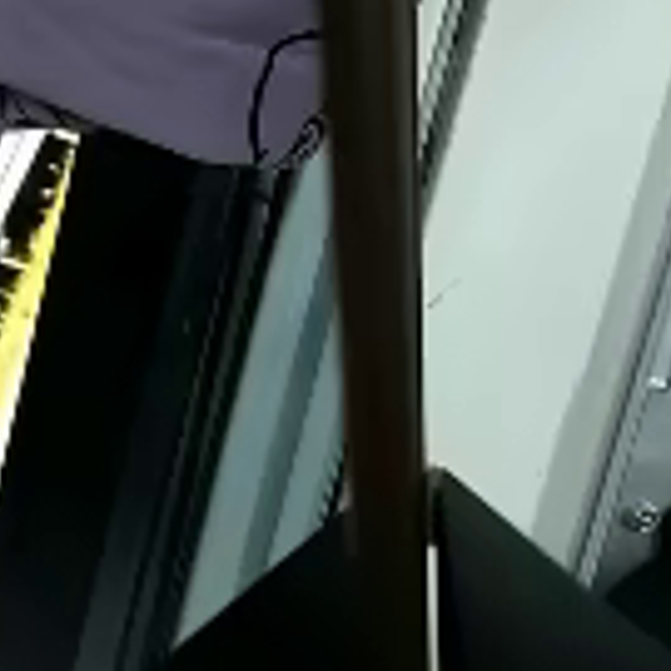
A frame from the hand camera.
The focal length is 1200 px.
Give me the depth of pixel (67,77).
Answer:
301 mm.
What's the range from the camera to pixel (434,96)?
Answer:
349 mm.
Check if pixel (300,17) is closer to camera than pixel (191,484). (Y/N)
Answer:
Y.
